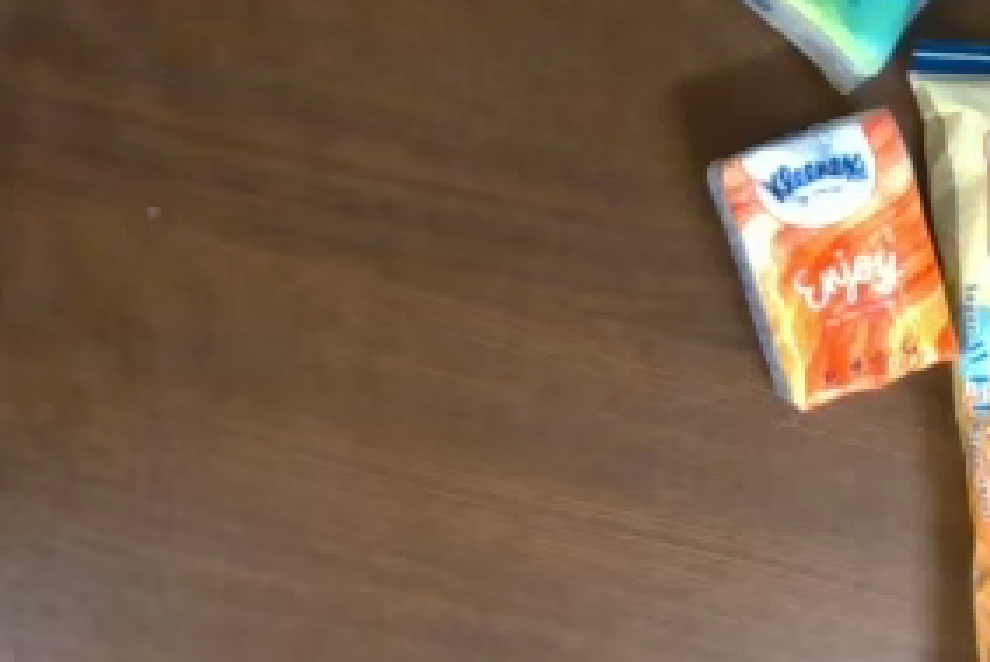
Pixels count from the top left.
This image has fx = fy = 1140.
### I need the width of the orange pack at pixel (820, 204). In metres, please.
It measures about 0.052 m.

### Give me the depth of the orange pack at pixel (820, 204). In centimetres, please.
The orange pack at pixel (820, 204) sits about 31.1 cm away.

